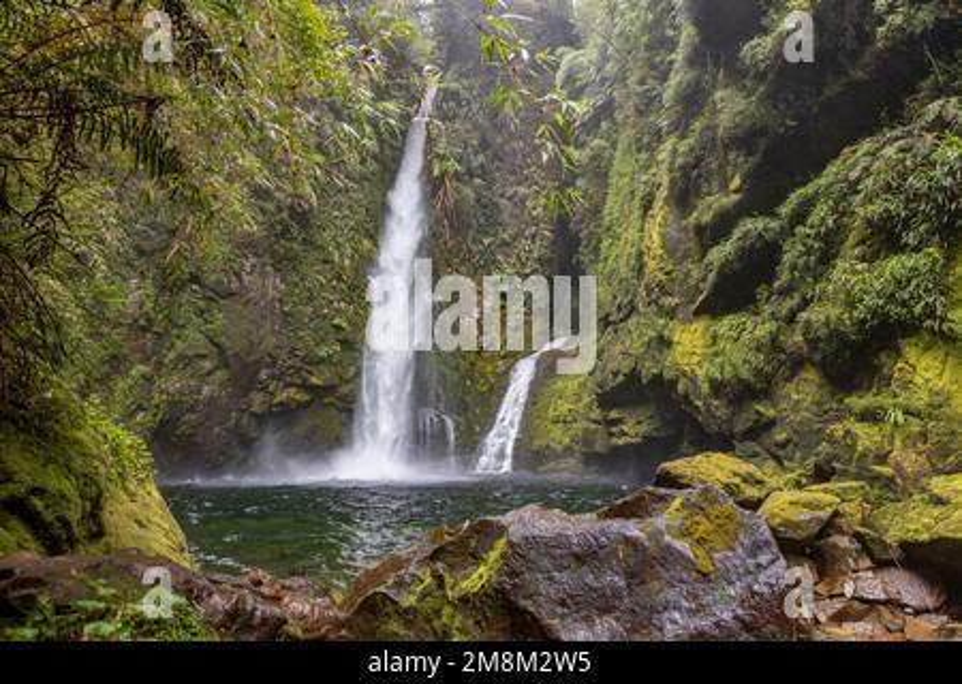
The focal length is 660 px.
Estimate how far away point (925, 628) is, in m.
3.822
